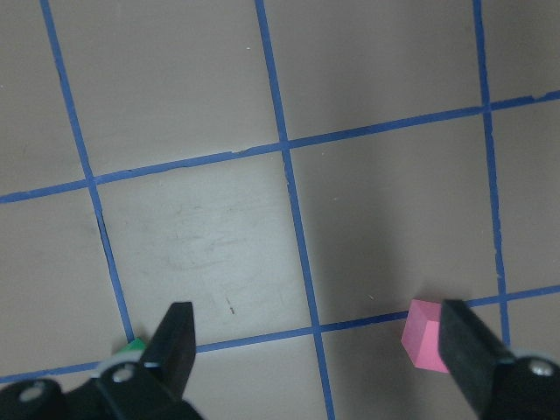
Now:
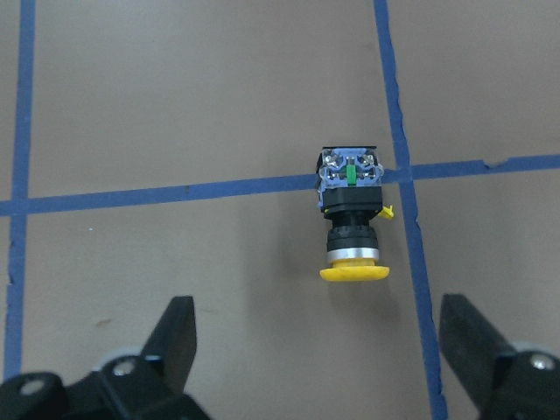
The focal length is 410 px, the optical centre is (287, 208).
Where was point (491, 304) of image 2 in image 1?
[527, 174]
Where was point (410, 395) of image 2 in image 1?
[483, 220]
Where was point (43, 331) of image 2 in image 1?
[306, 204]
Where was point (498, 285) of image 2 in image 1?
[532, 164]
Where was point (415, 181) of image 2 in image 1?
[491, 111]
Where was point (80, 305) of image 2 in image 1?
[322, 191]
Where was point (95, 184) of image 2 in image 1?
[320, 129]
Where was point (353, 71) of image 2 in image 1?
[459, 46]
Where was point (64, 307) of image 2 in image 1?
[314, 192]
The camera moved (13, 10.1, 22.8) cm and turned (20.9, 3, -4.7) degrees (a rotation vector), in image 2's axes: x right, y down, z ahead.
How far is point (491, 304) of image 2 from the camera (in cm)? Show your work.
In image 1: (527, 174)
Lens distortion: small
With the camera's turn undone = (527, 174) rotated by (-20.9, -3, 4.7) degrees = (505, 345)
Parallax in y = 345 - 304 = 41 px
Pixels from centre = 345 - 208 = 137 px
Depth = (focal length × move down - pixels from centre × move ahead) / parallax = (410 × 10.1 - 137 × 22.8) / 41 = (4141 - 3123.6) / 41 = 1017.4 / 41 = 24.8 cm
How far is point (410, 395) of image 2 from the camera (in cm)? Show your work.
In image 1: (483, 220)
Lens distortion: small
With the camera's turn undone = (483, 220) rotated by (-20.9, -3, 4.7) degrees = (465, 393)
Parallax in x = 465 - 410 = 55 px
Pixels from centre = 465 - 287 = 178 px
Depth = (focal length × move right - pixels from centre × move ahead) / parallax = (410 × 13 - 178 × 22.8) / 55 = (5330 - 4058.4) / 55 = 1271.6 / 55 = 23.1 cm
